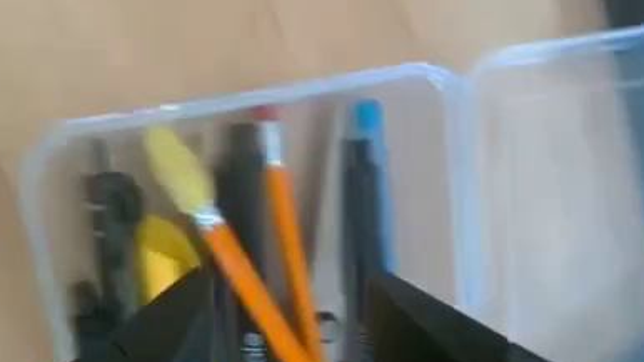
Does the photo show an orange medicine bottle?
Nope

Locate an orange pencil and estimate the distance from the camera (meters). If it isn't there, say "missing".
(x=287, y=226), 0.16 m

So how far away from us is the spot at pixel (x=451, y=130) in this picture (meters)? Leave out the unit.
0.21

